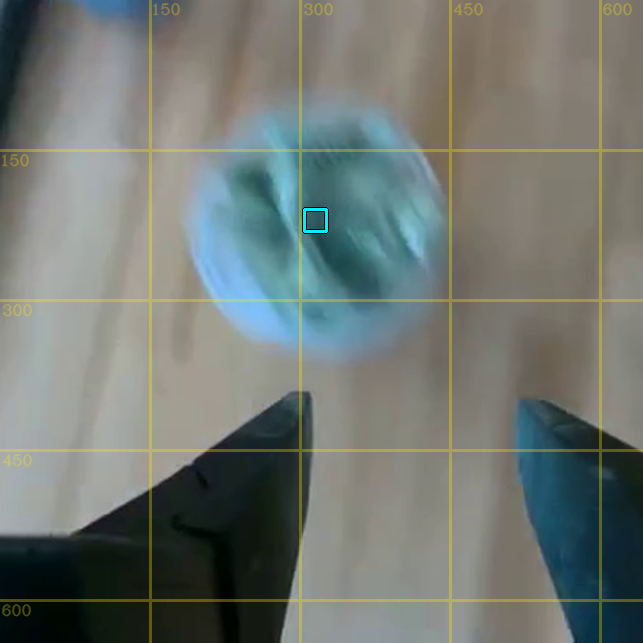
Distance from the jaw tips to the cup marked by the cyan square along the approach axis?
0.137 meters
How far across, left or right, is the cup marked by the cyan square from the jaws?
0.033 meters to the left
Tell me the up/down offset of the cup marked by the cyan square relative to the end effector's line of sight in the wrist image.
0.016 meters up
